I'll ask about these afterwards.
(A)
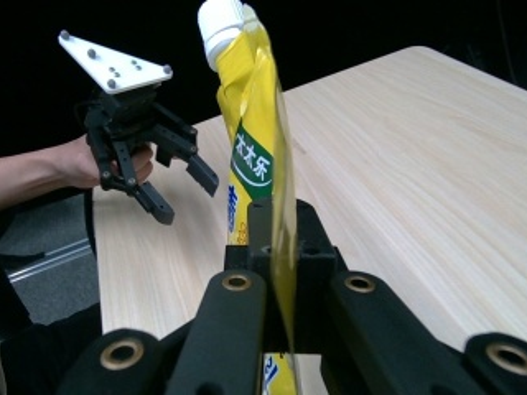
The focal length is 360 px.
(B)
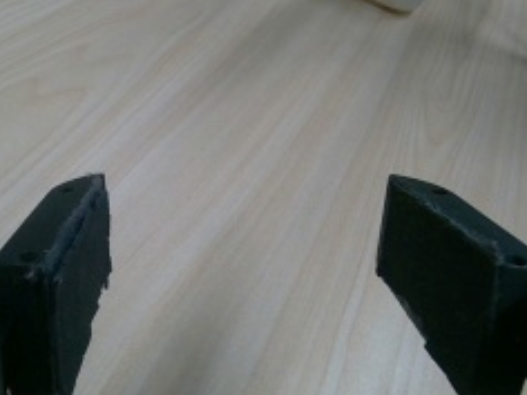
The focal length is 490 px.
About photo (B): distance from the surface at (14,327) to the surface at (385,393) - 14.5 cm
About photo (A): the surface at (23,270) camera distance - 132.5 cm
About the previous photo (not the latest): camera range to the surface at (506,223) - 36.0 cm
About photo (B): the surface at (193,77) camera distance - 25.8 cm
